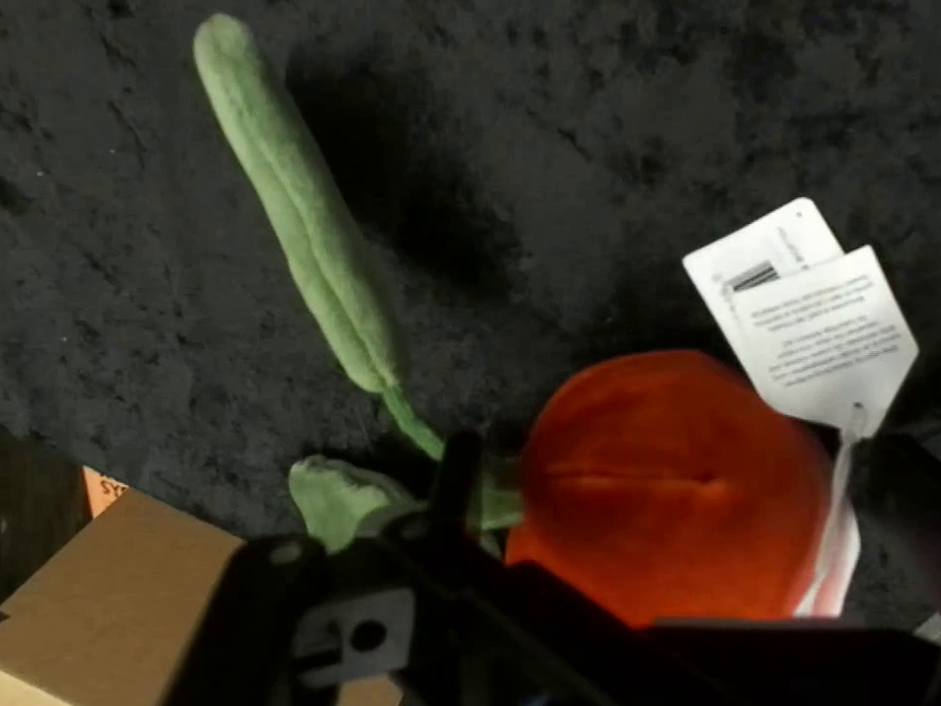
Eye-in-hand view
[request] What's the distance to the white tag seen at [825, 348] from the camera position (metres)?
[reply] It's about 0.163 metres away.
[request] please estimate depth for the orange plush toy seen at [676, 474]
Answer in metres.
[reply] 0.147 metres, roughly.
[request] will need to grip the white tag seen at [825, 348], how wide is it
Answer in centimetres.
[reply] Somewhere near 3.5 centimetres.
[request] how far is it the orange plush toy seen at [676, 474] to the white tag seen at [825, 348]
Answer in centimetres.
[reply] My estimate is 4.7 centimetres.
